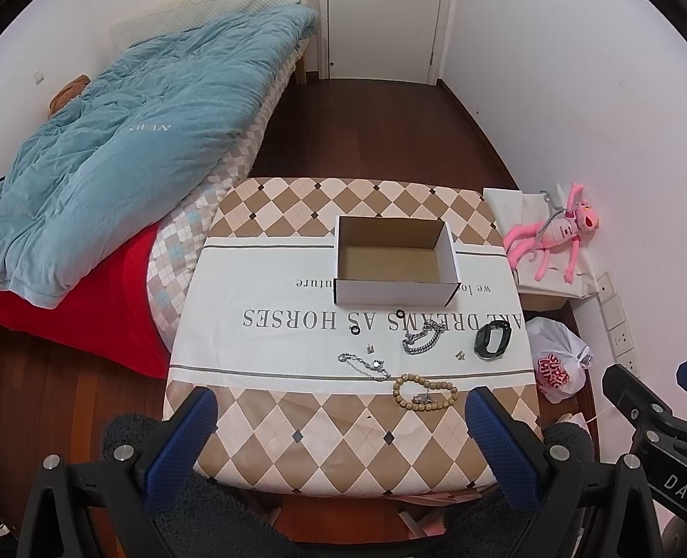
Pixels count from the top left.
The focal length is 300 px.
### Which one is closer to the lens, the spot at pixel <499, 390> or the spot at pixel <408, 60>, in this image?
The spot at pixel <499, 390> is closest.

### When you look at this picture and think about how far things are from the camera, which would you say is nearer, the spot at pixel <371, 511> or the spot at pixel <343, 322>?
The spot at pixel <343, 322>, I think.

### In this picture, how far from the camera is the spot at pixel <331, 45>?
Depth: 173.6 cm.

